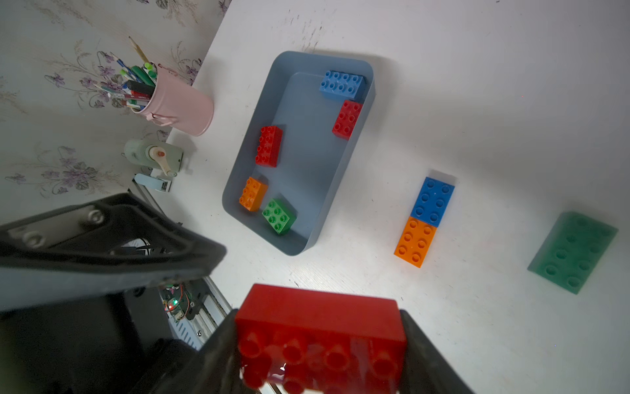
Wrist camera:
Query: Which object lies further away from the lens, the blue-grey tray @ [307, 164] or the glossy red oblong brick @ [320, 327]? Reply in plain English.
Result: For the blue-grey tray @ [307, 164] versus the glossy red oblong brick @ [320, 327], the deeper object is the blue-grey tray.
Query: What's the camera-distance offset of the surface at [546, 117] beyond the surface at [311, 315]? Roughly is fine. Reply in plain English.
Result: Measured from the camera, the surface at [546, 117] sits behind the surface at [311, 315] by 0.15 m.
Query: What's the as-the-crow-flies distance from the white table @ [494, 102] to the blue-grey tray @ [307, 164]? Roughly is fine. Reply in plain English.
Result: As the crow flies, the white table @ [494, 102] to the blue-grey tray @ [307, 164] is 0.25 m.
